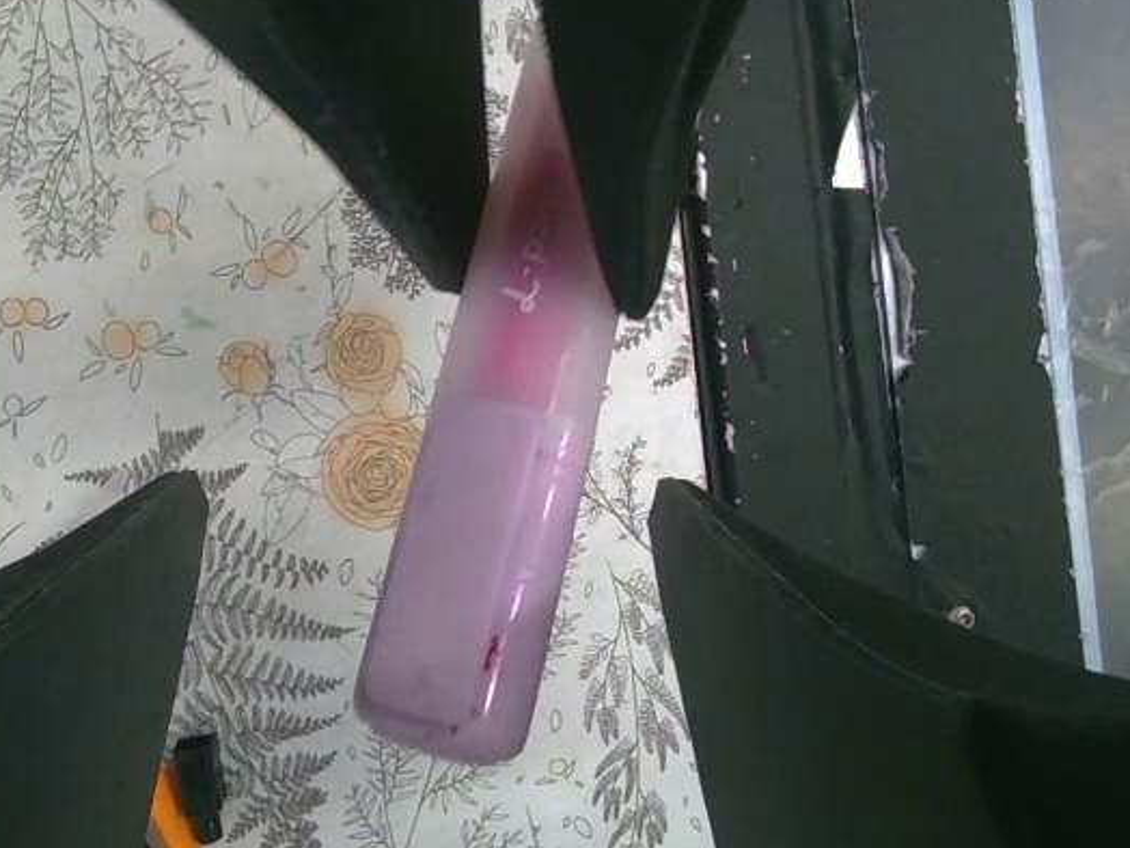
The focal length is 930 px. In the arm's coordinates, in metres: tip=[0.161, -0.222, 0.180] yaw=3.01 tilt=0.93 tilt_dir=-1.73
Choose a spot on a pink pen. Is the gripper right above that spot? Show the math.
Pink pen: at (462, 626)
Spot straight below the gripper: (430, 493)
Gap right in the picture: about 0.003 m
Gap up in the picture: about -0.014 m
Picture right, in the arm's axes = (cos(yaw), sin(yaw)) = (cos(3.01), sin(3.01)) = (-0.991, 0.131)
Picture up, in the arm's axes = (-sin(yaw), cos(yaw)) = (-0.131, -0.991)
Move = gap right * picture right + gap up * picture up = 0.003 * (-0.991, 0.131) + (-0.014) * (-0.131, -0.991) = (-0.001, 0.014) m
Goal = tip + move = (0.161, -0.222) + (-0.001, 0.014) = (0.160, -0.208) m
Length of the move = sqrt((-0.001)^2 + 0.014^2) = 0.014 m
Lined up (within 0.02 m)? 0.014 < 0.02, so yes
